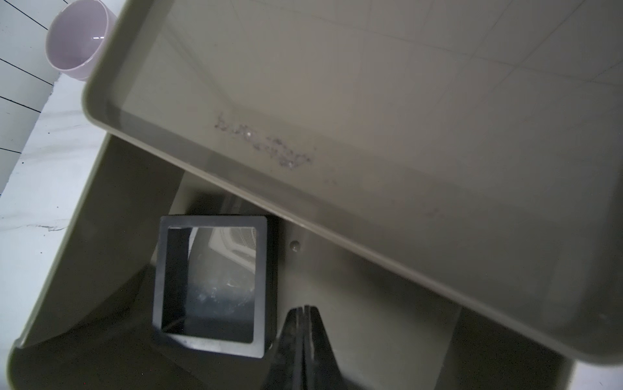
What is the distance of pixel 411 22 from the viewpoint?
8.2 cm

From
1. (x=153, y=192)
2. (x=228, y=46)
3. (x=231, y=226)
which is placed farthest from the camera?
(x=153, y=192)

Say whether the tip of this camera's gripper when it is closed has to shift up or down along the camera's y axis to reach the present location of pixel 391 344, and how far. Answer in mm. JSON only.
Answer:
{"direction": "down", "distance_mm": 27}

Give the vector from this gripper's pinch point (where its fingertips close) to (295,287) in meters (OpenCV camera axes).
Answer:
(-0.006, 0.002, 0.039)

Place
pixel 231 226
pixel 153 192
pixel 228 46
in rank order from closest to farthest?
pixel 228 46
pixel 231 226
pixel 153 192

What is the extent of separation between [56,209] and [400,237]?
52.1 cm

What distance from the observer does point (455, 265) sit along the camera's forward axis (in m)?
0.067

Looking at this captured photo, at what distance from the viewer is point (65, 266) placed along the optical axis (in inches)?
4.13

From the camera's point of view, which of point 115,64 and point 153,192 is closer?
point 115,64

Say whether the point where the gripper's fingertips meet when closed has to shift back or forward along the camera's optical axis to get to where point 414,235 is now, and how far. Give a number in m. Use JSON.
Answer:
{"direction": "back", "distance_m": 0.025}

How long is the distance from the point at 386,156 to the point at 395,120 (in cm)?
1.3

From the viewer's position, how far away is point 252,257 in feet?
0.419

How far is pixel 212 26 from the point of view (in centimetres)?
9.7

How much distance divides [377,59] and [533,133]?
2.20 inches

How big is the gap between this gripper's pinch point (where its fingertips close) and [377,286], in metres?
0.053

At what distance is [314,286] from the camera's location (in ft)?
0.434

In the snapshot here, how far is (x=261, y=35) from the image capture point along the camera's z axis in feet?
0.303

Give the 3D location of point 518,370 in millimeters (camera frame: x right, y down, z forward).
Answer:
(78, 59, 79)

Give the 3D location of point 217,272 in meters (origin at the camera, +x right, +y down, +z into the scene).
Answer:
(-0.052, 0.043, 0.131)

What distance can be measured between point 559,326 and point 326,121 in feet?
0.292

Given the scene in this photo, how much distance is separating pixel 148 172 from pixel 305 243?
0.102m

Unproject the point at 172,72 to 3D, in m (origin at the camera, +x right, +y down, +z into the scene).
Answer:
(-0.058, -0.050, 0.096)

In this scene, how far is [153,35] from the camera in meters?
0.100

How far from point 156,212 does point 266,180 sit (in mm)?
106

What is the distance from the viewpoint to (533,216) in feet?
0.218

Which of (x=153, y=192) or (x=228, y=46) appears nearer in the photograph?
(x=228, y=46)

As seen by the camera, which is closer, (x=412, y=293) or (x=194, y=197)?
(x=412, y=293)
